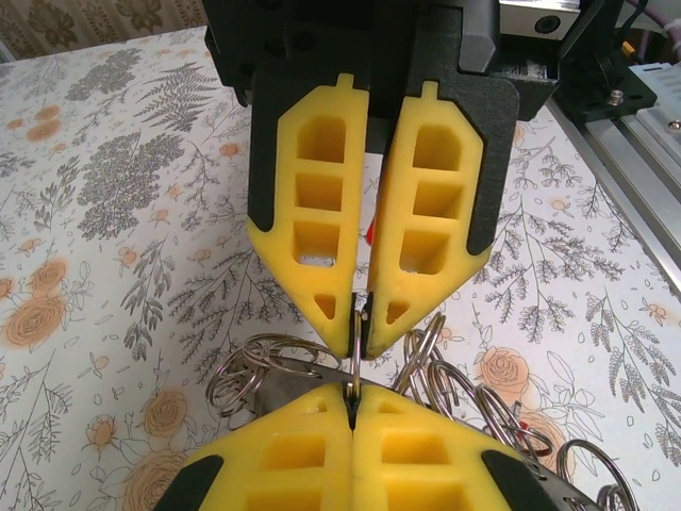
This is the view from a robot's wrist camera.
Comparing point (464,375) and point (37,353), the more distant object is point (37,353).
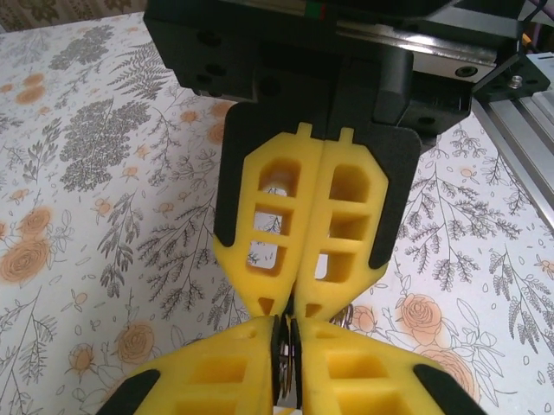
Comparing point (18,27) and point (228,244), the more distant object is point (18,27).
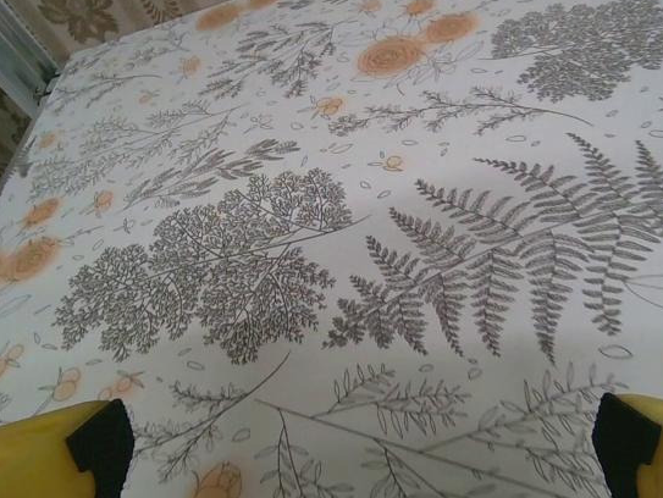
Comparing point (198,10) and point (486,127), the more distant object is point (198,10).
